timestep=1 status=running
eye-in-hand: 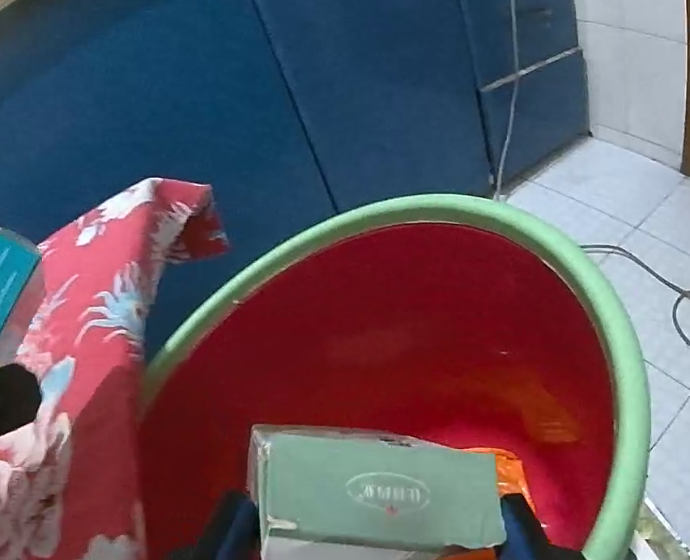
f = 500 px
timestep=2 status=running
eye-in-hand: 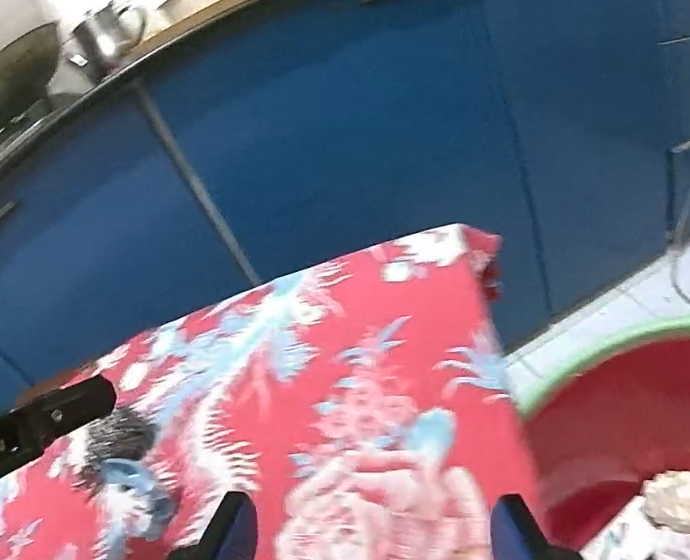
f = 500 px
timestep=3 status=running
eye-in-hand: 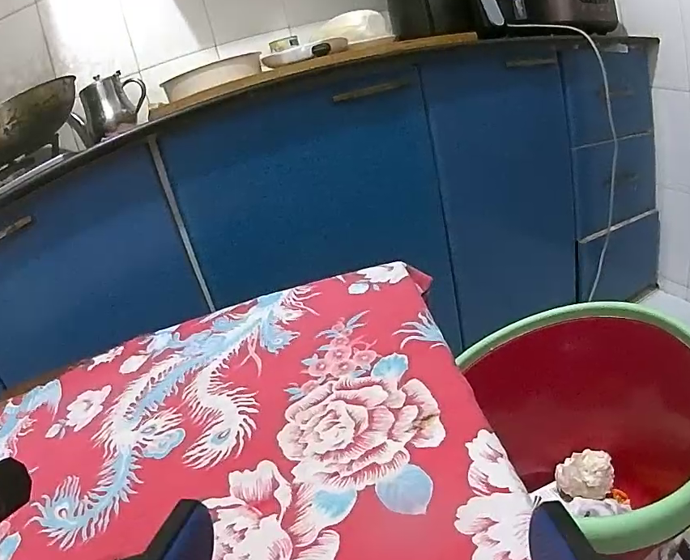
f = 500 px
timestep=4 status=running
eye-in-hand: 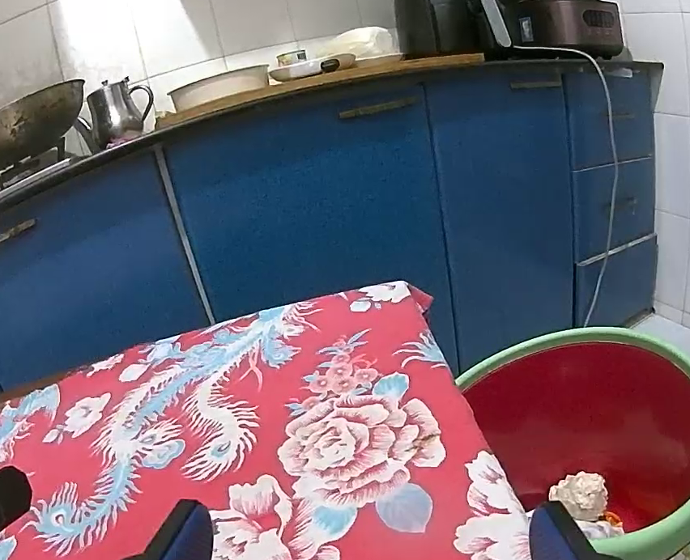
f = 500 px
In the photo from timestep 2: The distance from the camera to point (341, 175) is 0.688 m.
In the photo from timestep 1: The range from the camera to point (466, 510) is 0.101 m.
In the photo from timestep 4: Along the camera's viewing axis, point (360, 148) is 0.836 m out.
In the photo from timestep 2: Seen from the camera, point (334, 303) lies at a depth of 0.390 m.
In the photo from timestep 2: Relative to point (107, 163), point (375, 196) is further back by 0.147 m.
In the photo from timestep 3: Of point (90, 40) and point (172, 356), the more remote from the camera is point (90, 40).
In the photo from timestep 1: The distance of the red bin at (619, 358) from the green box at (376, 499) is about 0.102 m.
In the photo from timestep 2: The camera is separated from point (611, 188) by 0.856 m.
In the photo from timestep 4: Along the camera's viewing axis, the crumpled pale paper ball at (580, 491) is 0.445 m out.
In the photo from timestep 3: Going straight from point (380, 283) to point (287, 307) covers 0.101 m.
